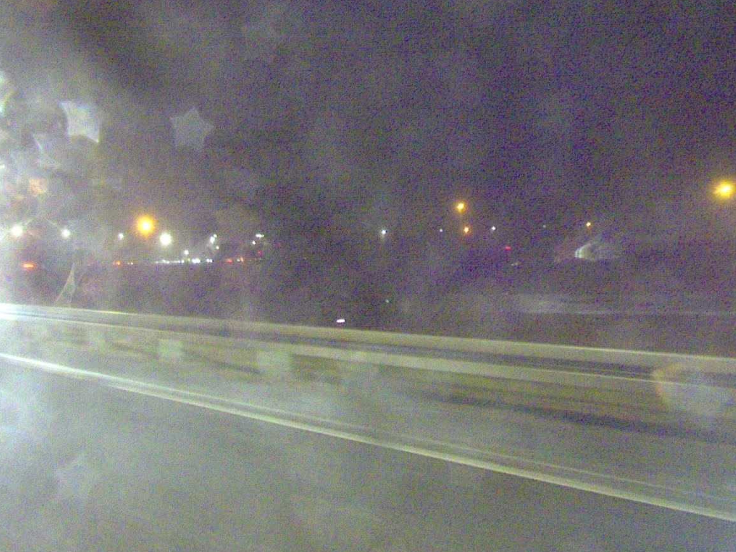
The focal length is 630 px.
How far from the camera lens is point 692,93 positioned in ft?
37.9

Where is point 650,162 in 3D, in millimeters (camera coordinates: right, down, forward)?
(4688, -1869, 11462)

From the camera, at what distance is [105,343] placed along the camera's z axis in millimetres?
10128

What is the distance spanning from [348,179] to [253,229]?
8744mm

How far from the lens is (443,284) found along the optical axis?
11.0 m

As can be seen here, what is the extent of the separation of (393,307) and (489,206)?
3162mm

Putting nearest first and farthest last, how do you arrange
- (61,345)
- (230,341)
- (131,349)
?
(230,341) < (131,349) < (61,345)

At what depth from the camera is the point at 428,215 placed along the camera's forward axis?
1175 cm

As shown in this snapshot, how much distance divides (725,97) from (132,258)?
70.6 feet

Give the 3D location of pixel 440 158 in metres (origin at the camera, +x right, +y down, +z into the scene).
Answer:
(1.55, -2.52, 14.23)

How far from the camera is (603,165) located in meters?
13.0

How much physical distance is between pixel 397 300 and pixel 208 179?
37.4 ft

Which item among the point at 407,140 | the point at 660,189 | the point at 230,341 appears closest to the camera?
the point at 230,341

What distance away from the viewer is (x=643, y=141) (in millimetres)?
12531

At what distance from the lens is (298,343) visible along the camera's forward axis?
21.6 ft

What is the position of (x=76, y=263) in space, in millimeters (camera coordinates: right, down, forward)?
(-9272, -341, 19060)

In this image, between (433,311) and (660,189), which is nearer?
(433,311)

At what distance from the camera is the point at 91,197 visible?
399 inches

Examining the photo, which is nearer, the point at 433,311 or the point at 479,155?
the point at 433,311

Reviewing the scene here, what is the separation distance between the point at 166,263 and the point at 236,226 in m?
6.11

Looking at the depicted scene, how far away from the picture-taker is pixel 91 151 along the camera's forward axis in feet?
33.3

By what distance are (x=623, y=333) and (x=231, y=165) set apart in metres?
15.3
